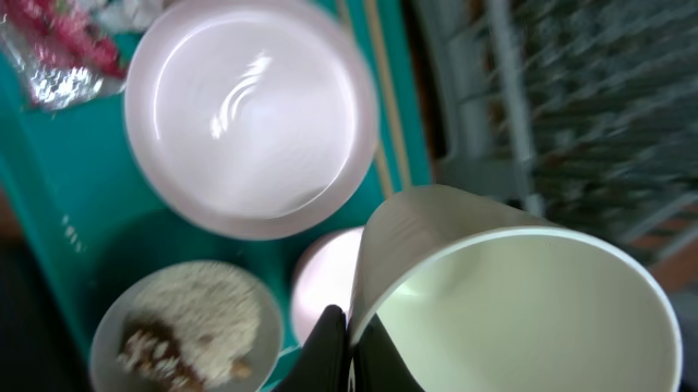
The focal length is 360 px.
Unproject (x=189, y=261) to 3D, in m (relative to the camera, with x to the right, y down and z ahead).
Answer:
(-0.123, 0.050, 0.271)

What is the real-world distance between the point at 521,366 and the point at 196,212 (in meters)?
0.225

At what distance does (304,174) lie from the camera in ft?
0.986

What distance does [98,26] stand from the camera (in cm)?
22.9

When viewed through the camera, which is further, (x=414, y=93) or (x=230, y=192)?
(x=414, y=93)

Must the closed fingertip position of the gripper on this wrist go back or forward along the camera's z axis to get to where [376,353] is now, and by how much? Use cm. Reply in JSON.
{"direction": "back", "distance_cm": 2.9}

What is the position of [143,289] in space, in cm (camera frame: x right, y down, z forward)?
(-14.8, 6.6, 25.3)

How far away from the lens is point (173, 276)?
0.256 m

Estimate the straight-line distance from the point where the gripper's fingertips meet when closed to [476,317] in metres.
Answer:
0.072

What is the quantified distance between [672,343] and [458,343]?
6.8 cm

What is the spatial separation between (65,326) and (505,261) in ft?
0.924

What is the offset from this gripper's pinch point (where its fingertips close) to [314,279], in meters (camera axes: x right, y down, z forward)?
(-0.029, 0.036, 0.207)

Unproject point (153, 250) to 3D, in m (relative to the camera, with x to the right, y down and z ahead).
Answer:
(-0.147, 0.040, 0.262)

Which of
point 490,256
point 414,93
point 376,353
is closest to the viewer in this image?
point 376,353

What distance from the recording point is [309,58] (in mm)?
288

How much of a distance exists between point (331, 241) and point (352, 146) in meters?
0.089

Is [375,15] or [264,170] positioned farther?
[375,15]

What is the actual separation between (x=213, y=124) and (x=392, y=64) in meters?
0.164

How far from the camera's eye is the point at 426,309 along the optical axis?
153 mm

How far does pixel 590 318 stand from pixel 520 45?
331 millimetres

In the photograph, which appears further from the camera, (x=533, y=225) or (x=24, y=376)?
(x=24, y=376)

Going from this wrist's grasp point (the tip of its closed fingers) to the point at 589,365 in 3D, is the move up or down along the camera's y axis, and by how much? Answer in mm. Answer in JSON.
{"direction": "down", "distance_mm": 18}

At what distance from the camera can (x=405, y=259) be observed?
8.5 centimetres

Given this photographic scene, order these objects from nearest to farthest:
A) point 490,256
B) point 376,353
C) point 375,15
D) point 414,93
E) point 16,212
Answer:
point 376,353
point 490,256
point 16,212
point 375,15
point 414,93

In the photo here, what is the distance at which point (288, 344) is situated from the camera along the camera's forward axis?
0.314 m

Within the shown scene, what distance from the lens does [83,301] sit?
244 millimetres

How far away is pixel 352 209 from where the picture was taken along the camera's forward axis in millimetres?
325
